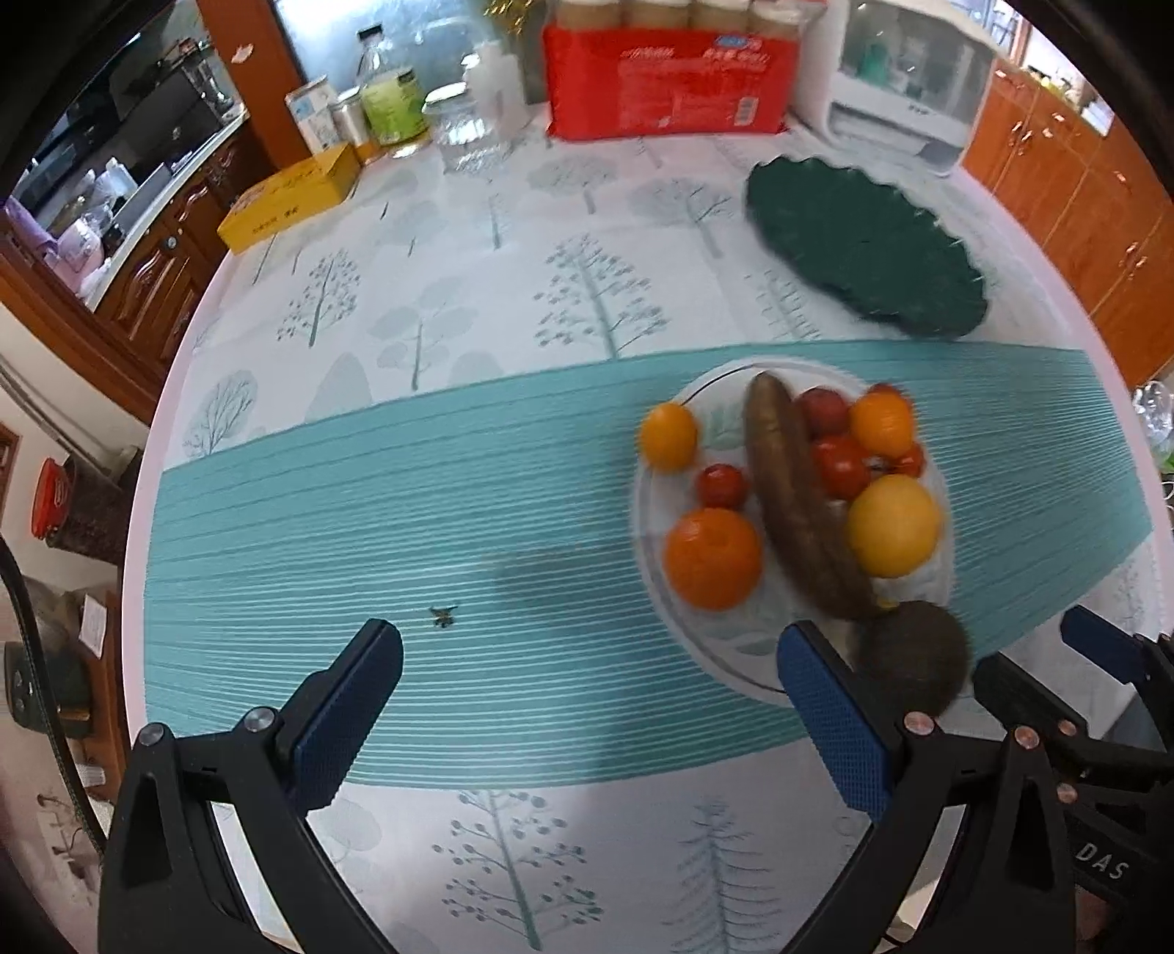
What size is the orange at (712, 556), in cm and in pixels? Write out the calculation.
Actual size ≈ 4.5 cm
Opposite edges: (712, 508), (712, 610)
Size in the image = 610 − 508 = 102 px
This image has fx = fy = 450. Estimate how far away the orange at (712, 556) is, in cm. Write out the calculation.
Depth = focal length × actual size / size in the image = 450 × 4.5 / 102 = 19.9 cm
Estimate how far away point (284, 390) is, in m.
0.283
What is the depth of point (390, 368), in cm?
27.8
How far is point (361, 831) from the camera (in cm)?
17.5
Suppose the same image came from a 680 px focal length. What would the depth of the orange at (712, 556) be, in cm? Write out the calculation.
Depth = focal length × actual size / size in the image = 680 × 4.5 / 102 = 30.0 cm
